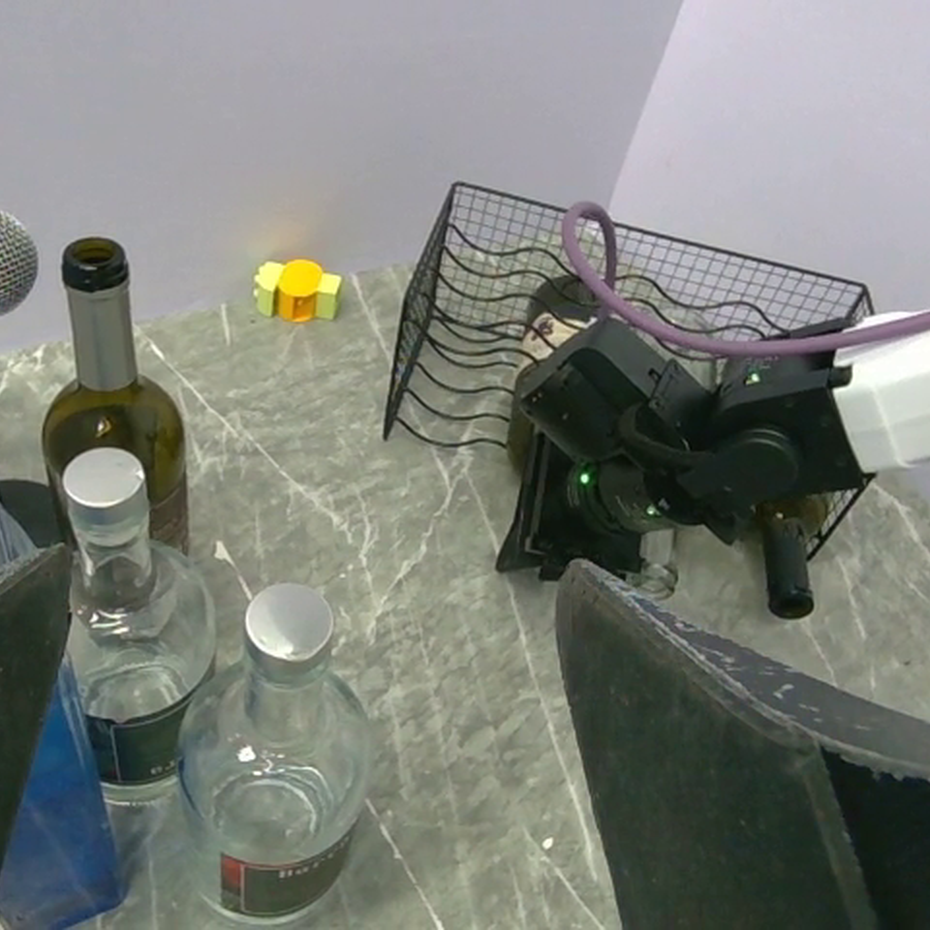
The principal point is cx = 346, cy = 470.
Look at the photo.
Work out the vector from the gripper's fingertips to the bottle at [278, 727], giving x, y, z in centimetres along the camera axes x right, y down, z forward.
(-2.2, 8.8, 19.2)
